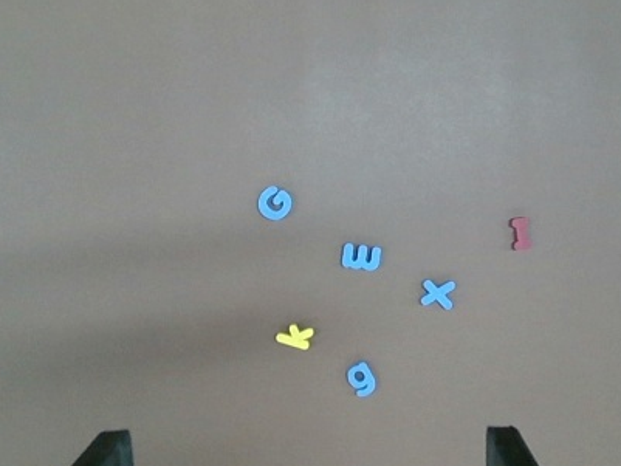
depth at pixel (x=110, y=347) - 60.4 cm
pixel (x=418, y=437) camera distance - 61.5 cm
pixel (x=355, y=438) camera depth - 61.6 cm
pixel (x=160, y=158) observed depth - 57.9 cm
